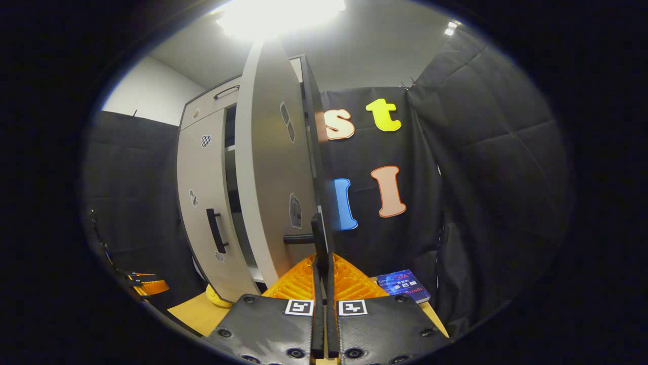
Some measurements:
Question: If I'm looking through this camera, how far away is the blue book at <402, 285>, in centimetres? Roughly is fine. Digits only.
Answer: 50

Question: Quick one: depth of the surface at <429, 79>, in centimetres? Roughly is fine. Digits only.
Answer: 55

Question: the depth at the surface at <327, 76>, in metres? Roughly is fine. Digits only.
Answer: 0.94

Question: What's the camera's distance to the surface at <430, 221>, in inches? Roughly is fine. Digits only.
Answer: 30

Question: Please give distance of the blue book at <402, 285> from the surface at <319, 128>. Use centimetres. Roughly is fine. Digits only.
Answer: 72

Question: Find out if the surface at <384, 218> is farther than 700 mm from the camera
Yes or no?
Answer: Yes

